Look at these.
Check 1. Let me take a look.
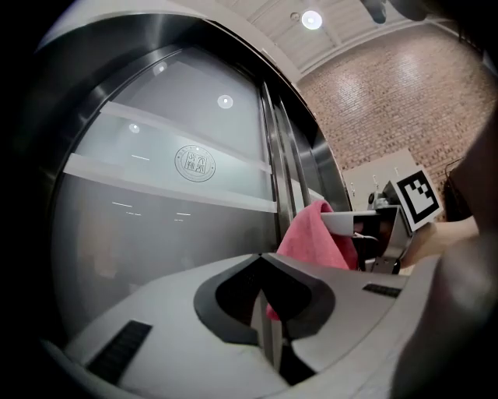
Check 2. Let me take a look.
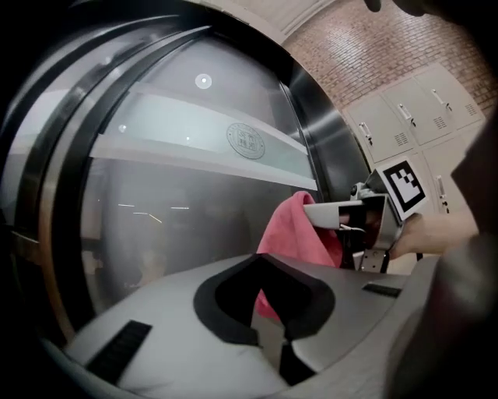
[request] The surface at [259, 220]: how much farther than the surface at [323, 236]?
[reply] ~138 mm
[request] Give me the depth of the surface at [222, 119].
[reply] ~291 mm
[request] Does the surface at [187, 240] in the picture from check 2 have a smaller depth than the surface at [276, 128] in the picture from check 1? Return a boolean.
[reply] true
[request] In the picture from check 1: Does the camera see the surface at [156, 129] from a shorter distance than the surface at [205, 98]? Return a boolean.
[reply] true
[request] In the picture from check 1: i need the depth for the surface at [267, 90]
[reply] ~712 mm
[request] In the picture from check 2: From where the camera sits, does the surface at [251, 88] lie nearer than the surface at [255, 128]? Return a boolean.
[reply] false
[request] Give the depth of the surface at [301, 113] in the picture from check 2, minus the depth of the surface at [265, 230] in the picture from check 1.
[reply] 191 mm
